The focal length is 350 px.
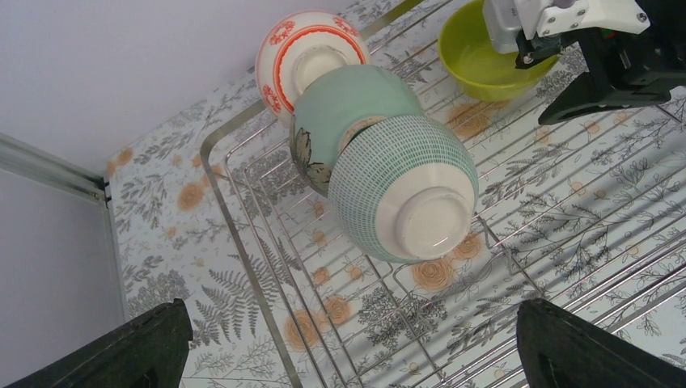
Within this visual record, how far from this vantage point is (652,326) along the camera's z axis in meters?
0.281

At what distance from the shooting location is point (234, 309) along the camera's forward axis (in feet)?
1.290

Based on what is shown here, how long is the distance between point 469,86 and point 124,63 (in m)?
0.418

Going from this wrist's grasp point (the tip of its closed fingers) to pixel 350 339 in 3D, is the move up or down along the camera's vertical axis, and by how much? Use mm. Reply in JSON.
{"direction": "down", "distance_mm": 103}

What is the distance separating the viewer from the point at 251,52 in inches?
20.04

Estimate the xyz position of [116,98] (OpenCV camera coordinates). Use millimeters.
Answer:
(-312, -130, 474)

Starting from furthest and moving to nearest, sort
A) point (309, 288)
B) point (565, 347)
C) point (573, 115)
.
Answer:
point (309, 288) → point (573, 115) → point (565, 347)

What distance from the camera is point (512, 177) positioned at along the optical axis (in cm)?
35.7

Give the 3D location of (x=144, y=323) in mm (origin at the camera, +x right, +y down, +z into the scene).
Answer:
(-45, 29, 78)

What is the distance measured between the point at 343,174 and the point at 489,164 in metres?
0.204

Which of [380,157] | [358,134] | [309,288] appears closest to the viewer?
[380,157]

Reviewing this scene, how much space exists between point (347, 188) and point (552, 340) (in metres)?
0.165

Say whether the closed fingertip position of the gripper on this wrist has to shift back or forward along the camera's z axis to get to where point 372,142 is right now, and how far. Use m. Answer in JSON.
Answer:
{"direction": "forward", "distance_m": 0.134}

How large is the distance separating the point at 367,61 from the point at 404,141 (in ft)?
0.416

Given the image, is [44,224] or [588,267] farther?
[44,224]

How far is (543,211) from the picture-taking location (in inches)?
13.26

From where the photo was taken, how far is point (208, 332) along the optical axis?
1.283 feet

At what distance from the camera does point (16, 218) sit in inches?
16.77

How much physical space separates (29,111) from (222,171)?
0.246 m

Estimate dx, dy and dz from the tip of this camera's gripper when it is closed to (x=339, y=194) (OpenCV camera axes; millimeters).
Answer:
(-5, -34, 144)

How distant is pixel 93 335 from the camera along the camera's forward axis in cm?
43.8

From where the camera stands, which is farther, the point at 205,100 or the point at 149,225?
the point at 205,100

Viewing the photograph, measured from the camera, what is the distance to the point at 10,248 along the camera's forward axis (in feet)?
1.317

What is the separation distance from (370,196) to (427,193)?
3.5 cm

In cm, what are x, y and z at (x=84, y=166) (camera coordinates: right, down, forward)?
(-40.5, -4.1, 54.0)

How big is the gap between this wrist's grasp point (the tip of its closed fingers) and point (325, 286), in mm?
285

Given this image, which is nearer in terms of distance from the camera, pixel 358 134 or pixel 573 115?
pixel 358 134
